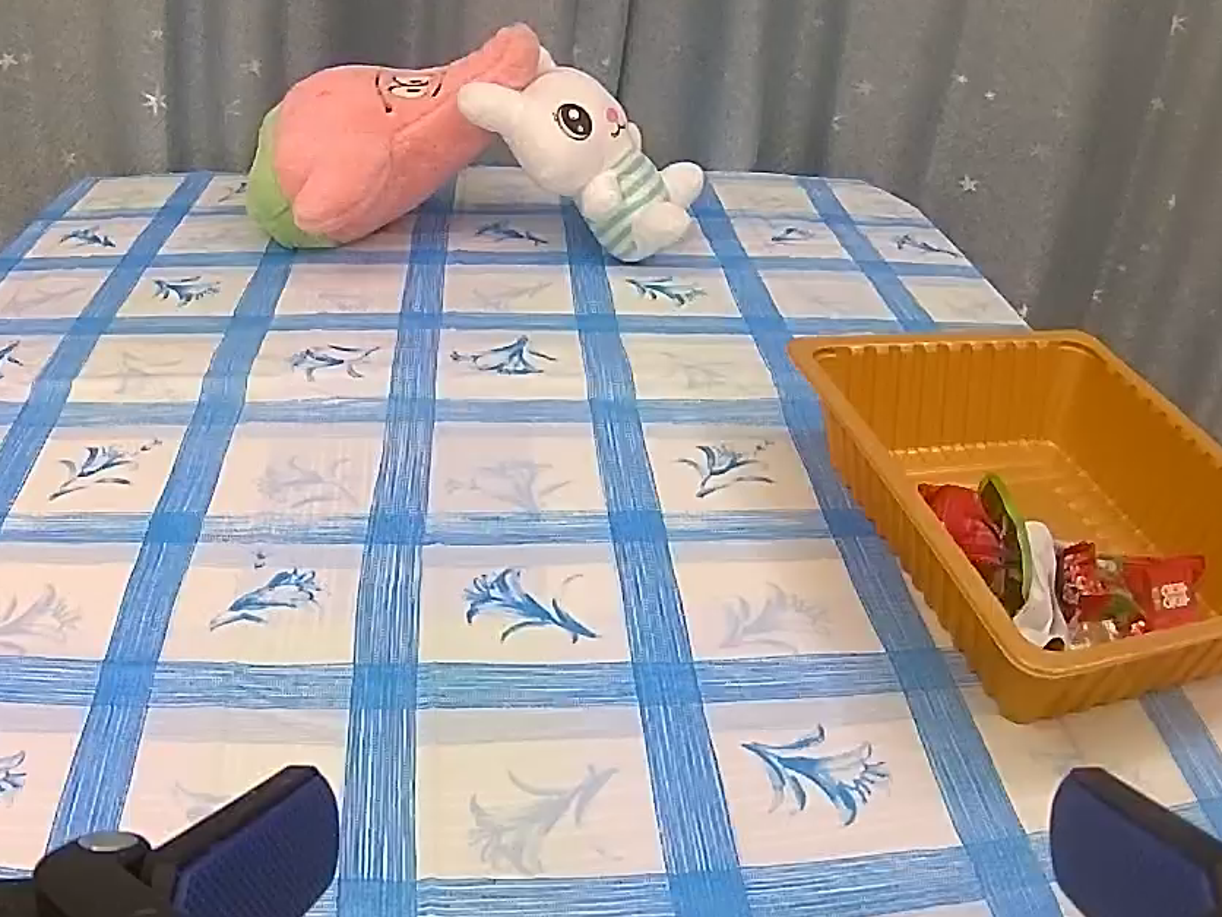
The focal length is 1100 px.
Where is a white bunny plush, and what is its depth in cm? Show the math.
Location: (566, 130)
Endpoints: (525, 88), (682, 237)
Size in pixels = sqrt((682 - 525)^2 + (237 - 88)^2) = 216 px
True size ≈ 15.7 cm
Distance = focal length * true size / size in pixels = 1100 * 15.7 / 216 = 80.0 cm
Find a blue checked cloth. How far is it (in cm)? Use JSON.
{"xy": [486, 519], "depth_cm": 54.0}
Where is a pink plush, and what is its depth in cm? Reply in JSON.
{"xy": [355, 144], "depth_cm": 71.7}
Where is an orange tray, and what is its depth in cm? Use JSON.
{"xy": [1094, 454], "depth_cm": 63.0}
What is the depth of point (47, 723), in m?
0.390
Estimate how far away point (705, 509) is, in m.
0.567
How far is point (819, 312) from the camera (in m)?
0.769
